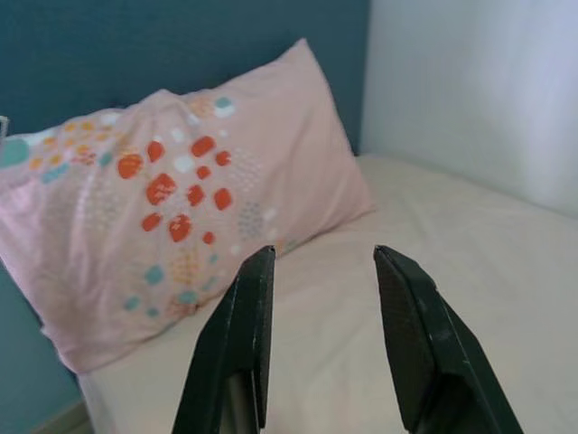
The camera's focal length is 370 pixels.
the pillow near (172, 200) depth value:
20.4 inches
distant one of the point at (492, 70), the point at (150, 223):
the point at (492, 70)
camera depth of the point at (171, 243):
20.6 inches
